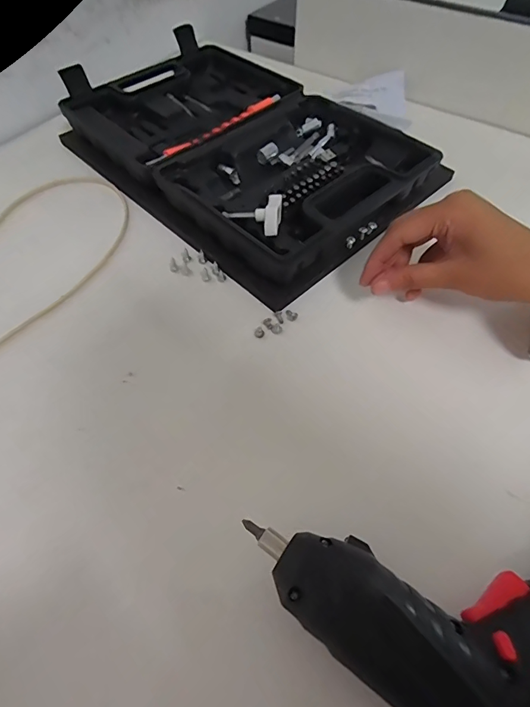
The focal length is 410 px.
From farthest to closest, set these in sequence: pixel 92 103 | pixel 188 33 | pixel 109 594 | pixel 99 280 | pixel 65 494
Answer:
pixel 188 33 > pixel 92 103 > pixel 99 280 > pixel 65 494 > pixel 109 594

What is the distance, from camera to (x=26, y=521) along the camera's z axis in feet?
0.773

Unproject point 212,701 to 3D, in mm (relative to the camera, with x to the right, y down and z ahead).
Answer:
(-24, 161, 189)

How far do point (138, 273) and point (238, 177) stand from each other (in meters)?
0.136

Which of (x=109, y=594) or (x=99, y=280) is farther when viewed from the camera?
(x=99, y=280)

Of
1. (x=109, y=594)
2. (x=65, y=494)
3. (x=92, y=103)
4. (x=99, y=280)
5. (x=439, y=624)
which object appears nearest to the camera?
(x=439, y=624)

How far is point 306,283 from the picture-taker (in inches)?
12.64

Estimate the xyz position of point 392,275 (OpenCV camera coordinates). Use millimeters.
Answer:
(88, -54, 282)

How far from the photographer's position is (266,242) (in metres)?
0.319

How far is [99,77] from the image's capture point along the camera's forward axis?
50.3 cm

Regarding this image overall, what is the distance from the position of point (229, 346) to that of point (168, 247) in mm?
117

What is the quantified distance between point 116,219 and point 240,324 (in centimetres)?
16.8

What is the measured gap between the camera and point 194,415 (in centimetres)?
26.9

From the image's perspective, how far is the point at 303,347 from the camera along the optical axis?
294 millimetres

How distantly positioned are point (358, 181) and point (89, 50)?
1.277 ft

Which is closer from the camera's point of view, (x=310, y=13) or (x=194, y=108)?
(x=194, y=108)

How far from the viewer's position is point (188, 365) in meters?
0.292

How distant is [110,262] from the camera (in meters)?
0.343

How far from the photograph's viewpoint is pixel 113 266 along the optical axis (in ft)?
1.111

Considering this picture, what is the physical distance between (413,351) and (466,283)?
0.183 ft

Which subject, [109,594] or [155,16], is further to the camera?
[155,16]

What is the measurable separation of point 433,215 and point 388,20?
1.115ft

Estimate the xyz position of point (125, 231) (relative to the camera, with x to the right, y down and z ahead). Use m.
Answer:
(-0.126, -0.110, 0.367)
